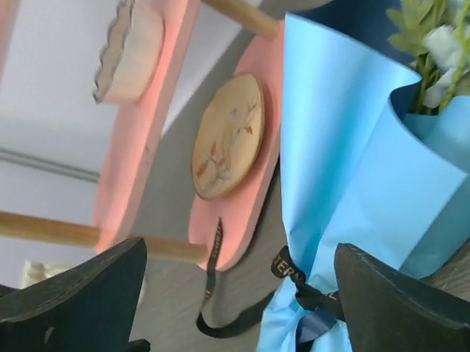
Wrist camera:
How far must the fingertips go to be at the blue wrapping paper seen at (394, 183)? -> 12.0 cm
